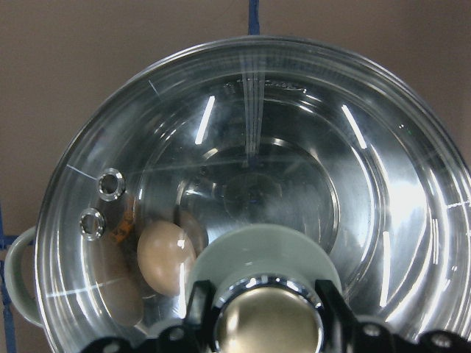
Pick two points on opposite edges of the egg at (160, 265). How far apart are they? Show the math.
Real span ~ 4.8 cm
Edges: (153, 288), (175, 225)
Span in the image = sqrt((175 - 153)**2 + (288 - 225)**2) = 67 px
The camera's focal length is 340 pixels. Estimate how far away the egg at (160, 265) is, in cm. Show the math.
Depth = focal length * real span / span in the image = 340 * 4.8 / 67 = 24.4 cm
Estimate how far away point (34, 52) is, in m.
0.305
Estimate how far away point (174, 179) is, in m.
0.267
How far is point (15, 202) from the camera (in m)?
0.325
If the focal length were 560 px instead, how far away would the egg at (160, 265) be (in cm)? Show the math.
Depth = focal length * real span / span in the image = 560 * 4.8 / 67 = 40.1 cm
